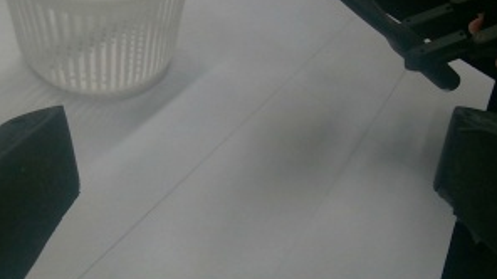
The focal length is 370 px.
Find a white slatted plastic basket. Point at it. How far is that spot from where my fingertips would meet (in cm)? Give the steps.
Where the fingertips would meet: at (249, 137), depth ≈ 10.8 cm
White slatted plastic basket: at (96, 0), depth ≈ 21.1 cm
Ahead = object depth − fingertip depth = 21.1 − 10.8 = 10.3 cm
Right of the fingertips ≈ -8.4 cm
Down from the fingertips ≈ -8.4 cm
Total distance = √(ahead² + right² + down²) = √(10.3² + (-8.4)² + (-8.4)²) = 15.7 cm
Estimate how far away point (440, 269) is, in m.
0.292
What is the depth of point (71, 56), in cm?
24.6
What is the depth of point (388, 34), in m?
0.257
